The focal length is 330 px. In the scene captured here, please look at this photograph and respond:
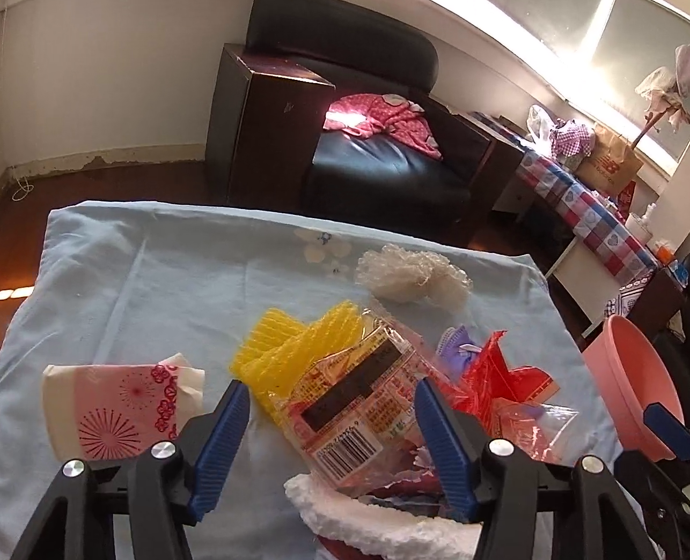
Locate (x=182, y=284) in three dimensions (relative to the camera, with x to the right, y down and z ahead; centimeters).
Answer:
(-11.5, 0.2, 21.4)

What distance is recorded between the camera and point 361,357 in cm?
13.7

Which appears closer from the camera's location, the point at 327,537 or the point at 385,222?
the point at 327,537

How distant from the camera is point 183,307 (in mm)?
202

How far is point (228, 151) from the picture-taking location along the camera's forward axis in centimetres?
68.9

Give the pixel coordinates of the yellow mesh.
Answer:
(294,345)

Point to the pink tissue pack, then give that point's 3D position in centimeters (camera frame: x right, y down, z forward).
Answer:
[117, 410], at (-10.1, 5.7, 11.3)

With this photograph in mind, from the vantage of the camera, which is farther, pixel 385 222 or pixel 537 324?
pixel 385 222

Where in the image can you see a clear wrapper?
(364, 410)

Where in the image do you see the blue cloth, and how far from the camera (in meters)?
[133, 281], 0.199 meters

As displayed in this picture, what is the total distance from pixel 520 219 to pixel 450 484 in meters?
2.258

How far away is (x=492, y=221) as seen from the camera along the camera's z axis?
1819mm

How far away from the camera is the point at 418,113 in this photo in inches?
43.40

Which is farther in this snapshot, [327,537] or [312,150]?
[312,150]

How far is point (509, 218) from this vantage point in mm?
1916

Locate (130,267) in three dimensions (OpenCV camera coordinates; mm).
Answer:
(-157, -12, 205)

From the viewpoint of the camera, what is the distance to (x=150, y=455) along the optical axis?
6.2 centimetres

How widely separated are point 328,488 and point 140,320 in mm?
153

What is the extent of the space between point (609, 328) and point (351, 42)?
1.195m

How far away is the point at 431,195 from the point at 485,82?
1.172 m

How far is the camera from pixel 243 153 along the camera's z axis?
2.108 ft
